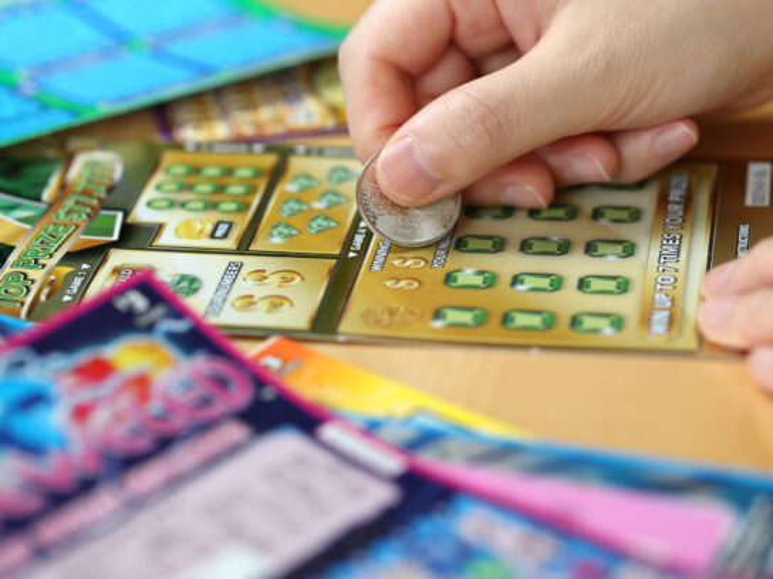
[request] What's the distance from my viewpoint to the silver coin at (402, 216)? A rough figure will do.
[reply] 35 centimetres.
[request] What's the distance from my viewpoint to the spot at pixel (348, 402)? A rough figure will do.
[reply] 30 centimetres.
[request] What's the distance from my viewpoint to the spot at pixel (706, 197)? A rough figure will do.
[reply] 35 centimetres.
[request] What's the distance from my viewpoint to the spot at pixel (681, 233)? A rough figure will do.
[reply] 34 centimetres.
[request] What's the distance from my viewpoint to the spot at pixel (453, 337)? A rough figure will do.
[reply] 31 centimetres.
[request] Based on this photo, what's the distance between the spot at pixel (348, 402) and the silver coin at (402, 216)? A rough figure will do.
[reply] 6 centimetres.
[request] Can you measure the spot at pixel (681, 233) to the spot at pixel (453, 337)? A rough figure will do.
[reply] 6 centimetres.
